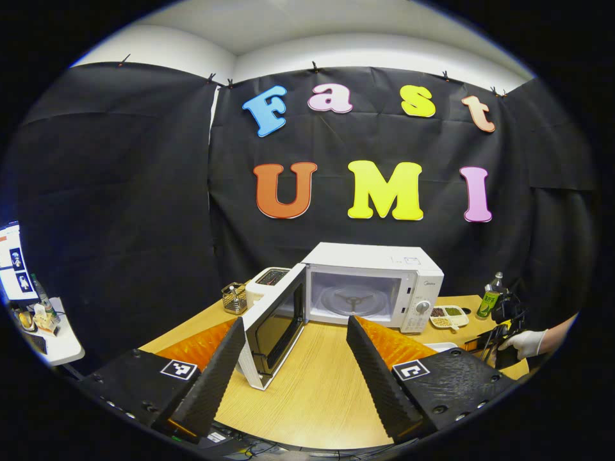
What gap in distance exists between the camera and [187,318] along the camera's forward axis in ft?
2.703

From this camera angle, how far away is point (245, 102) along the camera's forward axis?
86.5cm

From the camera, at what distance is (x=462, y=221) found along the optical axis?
71.6 cm

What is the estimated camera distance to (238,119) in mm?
881

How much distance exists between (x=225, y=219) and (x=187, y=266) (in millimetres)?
318

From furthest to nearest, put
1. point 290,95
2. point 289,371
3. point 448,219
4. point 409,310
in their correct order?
1. point 290,95
2. point 448,219
3. point 409,310
4. point 289,371

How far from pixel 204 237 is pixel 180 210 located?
19.2 cm

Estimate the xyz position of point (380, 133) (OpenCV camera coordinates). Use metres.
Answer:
(0.326, -0.493, 0.778)

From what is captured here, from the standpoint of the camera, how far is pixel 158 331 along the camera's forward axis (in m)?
0.694

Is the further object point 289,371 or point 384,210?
point 384,210

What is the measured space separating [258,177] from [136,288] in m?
0.826

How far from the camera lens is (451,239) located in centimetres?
73.9

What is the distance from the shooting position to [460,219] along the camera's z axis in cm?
71.8

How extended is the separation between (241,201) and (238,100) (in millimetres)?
666

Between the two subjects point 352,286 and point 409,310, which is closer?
point 409,310

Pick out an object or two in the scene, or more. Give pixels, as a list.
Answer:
- small white side table (63, 346)
- white ceiling (307, 19)

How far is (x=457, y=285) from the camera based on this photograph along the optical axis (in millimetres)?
742

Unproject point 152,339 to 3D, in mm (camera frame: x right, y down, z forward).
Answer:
(-778, 619, 656)
